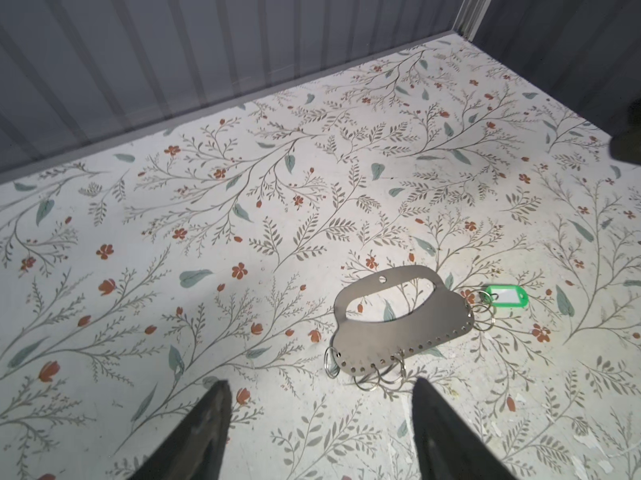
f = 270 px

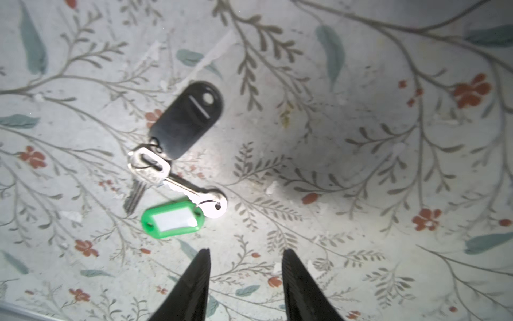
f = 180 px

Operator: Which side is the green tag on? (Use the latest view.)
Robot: left
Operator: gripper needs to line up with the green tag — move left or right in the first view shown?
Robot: right
